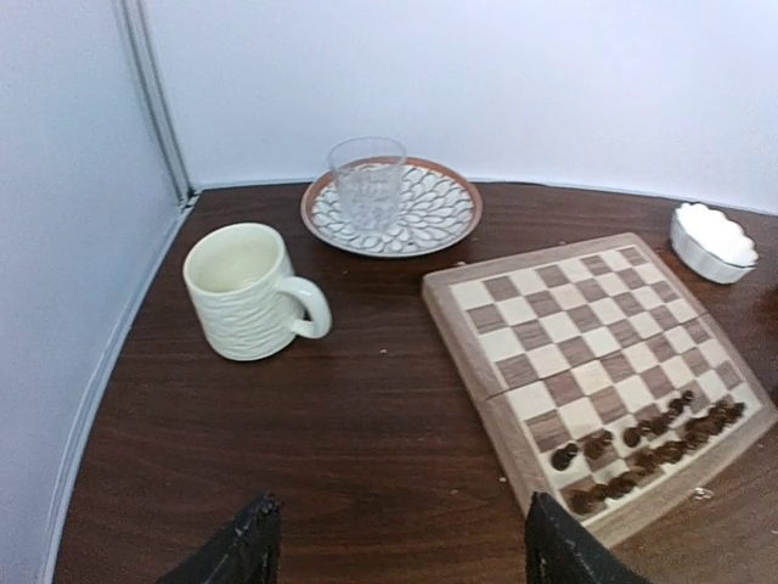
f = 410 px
1. Which way should I jog the tool to line it up with the patterned saucer at (441, 209), left or right?
right
2. Check: the board at (574, 341) lies to the left of the end effector?
nope
3. 94 centimetres forward along the gripper axis — would that still leave it short of the patterned saucer at (441, 209)?
nope
